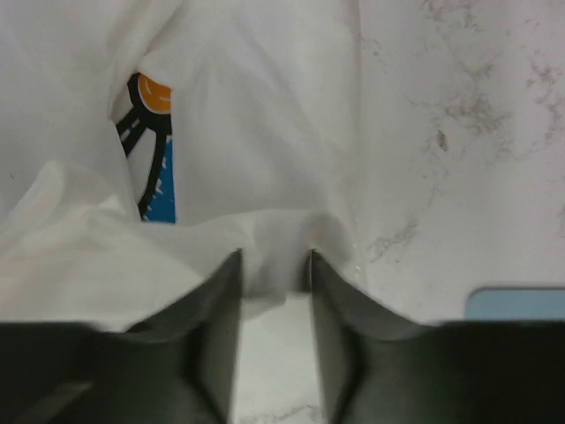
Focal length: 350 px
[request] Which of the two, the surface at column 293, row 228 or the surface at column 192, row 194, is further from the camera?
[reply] surface at column 192, row 194
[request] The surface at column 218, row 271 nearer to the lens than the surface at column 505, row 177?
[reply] yes
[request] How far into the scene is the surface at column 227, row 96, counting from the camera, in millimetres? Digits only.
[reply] 221
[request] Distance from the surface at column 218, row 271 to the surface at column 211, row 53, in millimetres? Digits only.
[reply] 159
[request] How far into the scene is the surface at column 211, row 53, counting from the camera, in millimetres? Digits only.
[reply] 219
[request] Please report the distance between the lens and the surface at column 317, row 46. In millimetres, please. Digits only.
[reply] 216
